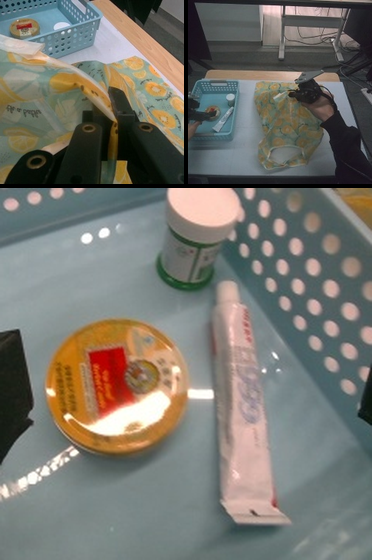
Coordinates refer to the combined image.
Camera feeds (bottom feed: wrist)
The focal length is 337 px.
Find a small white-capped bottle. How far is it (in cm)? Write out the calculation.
Location: (195, 234)
Edge pixels: (167, 233), (224, 241)
Size in the image = √((224 − 167)² + (241 − 233)²) = 58 px
Actual size ≈ 3.2 cm
Distance = focal length × actual size / size in the image = 337 × 3.2 / 58 = 18.6 cm
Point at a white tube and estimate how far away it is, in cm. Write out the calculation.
Location: (242, 413)
Edge pixels: (215, 308), (258, 525)
Size in the image = √((258 − 215)² + (525 − 308)²) = 221 px
Actual size ≈ 11.8 cm
Distance = focal length × actual size / size in the image = 337 × 11.8 / 221 = 18.0 cm
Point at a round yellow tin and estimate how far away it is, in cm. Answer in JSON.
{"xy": [115, 387], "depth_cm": 16.2}
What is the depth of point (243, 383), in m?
0.18
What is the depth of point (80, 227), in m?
0.23
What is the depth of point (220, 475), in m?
0.17
